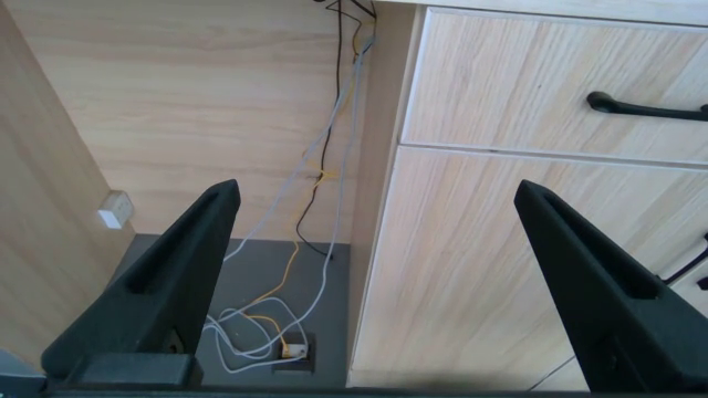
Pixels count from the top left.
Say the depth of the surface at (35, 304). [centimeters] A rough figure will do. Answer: About 93 centimeters from the camera.
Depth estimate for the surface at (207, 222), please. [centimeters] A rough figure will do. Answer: Estimated at 10 centimeters.
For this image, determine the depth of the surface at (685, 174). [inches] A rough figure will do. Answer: The camera is 14 inches from the surface at (685, 174).
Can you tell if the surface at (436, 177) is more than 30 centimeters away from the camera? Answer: Yes
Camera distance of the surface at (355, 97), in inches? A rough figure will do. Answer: Close to 34 inches.
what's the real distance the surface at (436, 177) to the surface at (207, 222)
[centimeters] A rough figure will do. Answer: That's roughly 28 centimeters.
